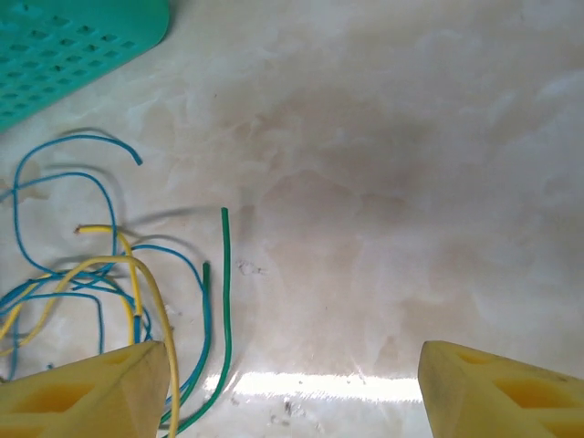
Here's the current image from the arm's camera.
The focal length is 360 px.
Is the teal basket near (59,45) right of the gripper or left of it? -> left
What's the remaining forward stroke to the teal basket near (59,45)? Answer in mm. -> 96
